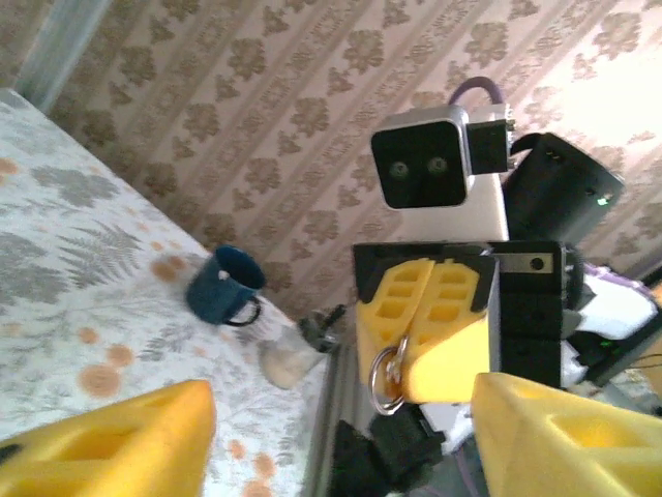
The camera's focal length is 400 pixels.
In the real scene, the point at (47, 100) and the point at (161, 228) are separated by 33.0 centimeters, point to point.
In this image, the depth of the point at (429, 381) is roughly 13.1 centimeters.
Seen from the camera, the point at (276, 188) lies at a depth of 73.2 centimeters.
